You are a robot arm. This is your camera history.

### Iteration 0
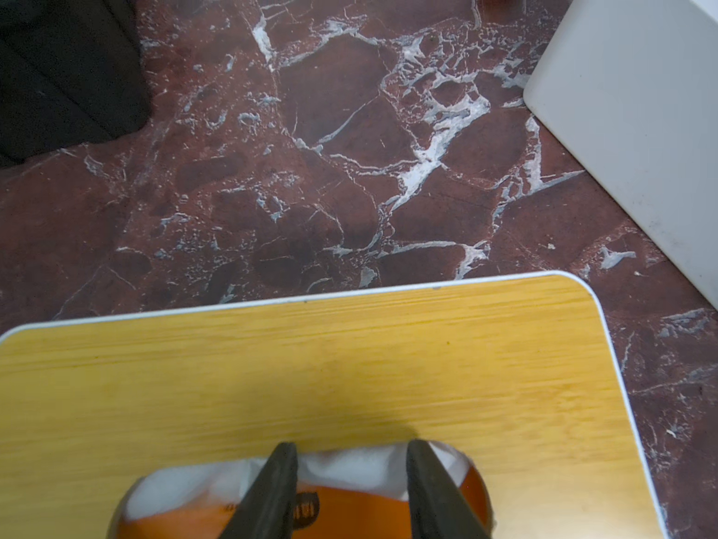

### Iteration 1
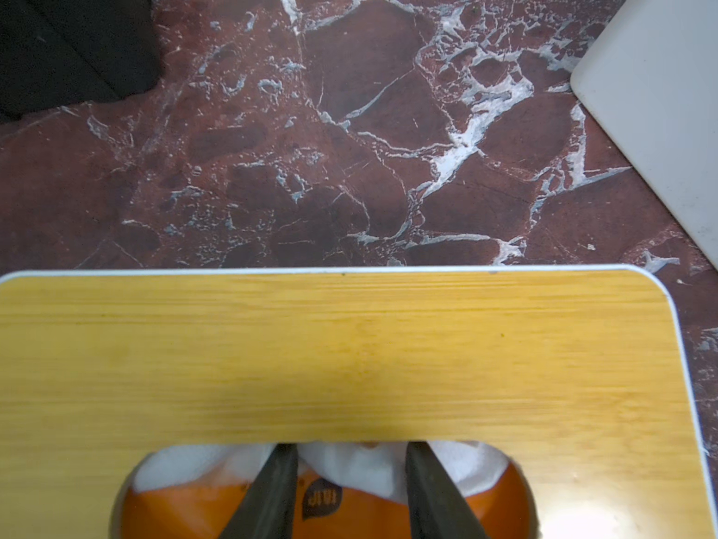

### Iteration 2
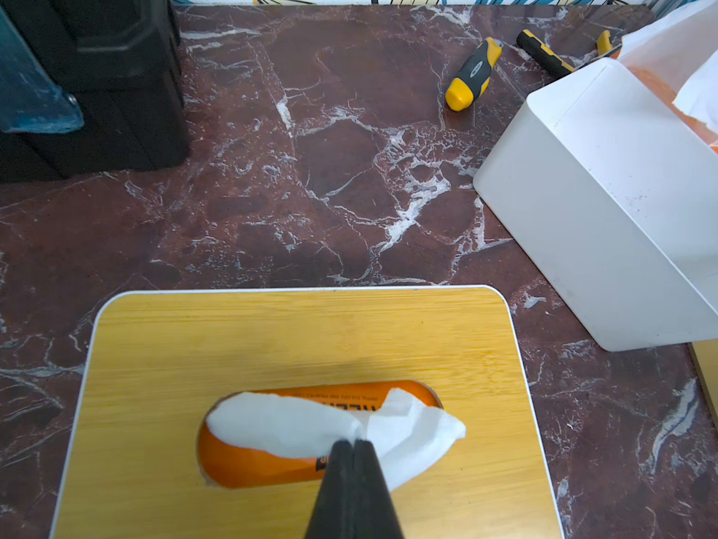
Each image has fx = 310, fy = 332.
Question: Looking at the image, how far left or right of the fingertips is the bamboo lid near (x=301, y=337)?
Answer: 2.5 cm to the left

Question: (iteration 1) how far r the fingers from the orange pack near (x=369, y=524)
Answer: 2.1 cm

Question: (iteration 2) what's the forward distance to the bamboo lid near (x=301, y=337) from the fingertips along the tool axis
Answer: 6.3 cm

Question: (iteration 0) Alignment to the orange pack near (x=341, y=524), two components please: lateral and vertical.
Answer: 0.3 cm to the left, 2.0 cm down

